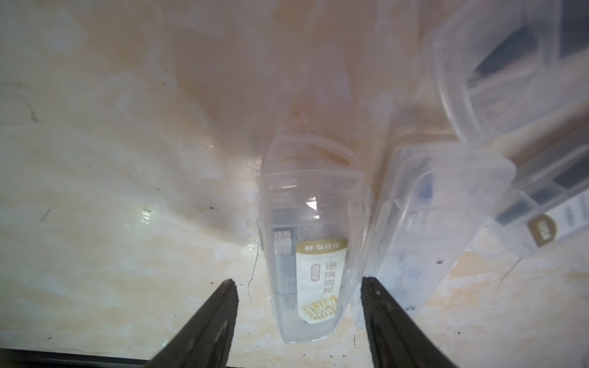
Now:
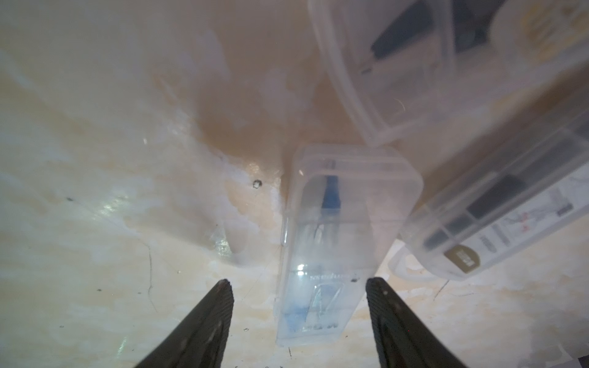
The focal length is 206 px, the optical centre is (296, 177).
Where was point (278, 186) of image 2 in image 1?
[371, 185]
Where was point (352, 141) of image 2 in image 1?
[441, 141]
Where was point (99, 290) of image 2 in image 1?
[210, 283]
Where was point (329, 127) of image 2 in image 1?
[423, 131]
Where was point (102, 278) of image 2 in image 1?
[216, 272]
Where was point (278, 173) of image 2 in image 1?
[374, 173]
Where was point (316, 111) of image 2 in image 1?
[414, 119]
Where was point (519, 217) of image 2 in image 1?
out of view
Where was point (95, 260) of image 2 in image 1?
[214, 257]
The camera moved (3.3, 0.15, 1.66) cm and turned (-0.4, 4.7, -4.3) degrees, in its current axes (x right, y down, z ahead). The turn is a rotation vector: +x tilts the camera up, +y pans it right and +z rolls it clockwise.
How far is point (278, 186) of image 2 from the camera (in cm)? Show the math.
Match in image 1: (371, 185)
Lens distortion: small
Without the rotation = (371, 185) rotated by (0.4, -4.7, 4.3) degrees = (352, 188)
Disparity in x = 352 − 278 = 74 px
Pixels from centre = 352 − 296 = 56 px
Depth = (focal length × move right − pixels from centre × move ahead) / disparity = (206 × 3.3 − 56 × 1.66) / 74 = (679.8 − 92.96) / 74 = 586.84 / 74 = 7.9 cm
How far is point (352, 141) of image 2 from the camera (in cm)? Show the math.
Match in image 1: (441, 141)
Lens distortion: small
Without the rotation = (441, 141) rotated by (0.4, -4.7, 4.3) degrees = (419, 151)
Disparity in x = 419 − 352 = 67 px
Pixels from centre = 419 − 296 = 123 px
Depth = (focal length × move right − pixels from centre × move ahead) / disparity = (206 × 3.3 − 123 × 1.66) / 67 = (679.8 − 204.18) / 67 = 475.62 / 67 = 7.1 cm
